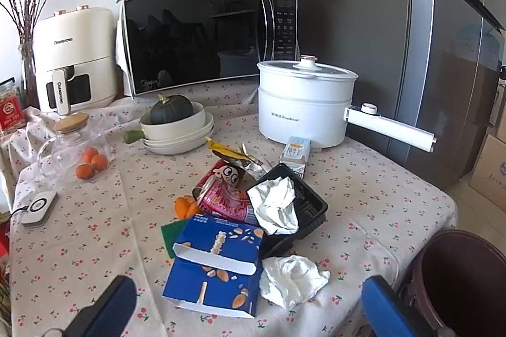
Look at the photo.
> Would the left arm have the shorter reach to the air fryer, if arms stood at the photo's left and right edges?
yes
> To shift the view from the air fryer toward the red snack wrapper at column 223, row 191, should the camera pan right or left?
right
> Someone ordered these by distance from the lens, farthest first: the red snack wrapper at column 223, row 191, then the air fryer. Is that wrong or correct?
wrong
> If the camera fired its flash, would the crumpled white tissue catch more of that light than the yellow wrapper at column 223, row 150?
yes
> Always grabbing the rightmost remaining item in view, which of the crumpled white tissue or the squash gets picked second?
the squash
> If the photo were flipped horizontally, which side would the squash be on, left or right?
right
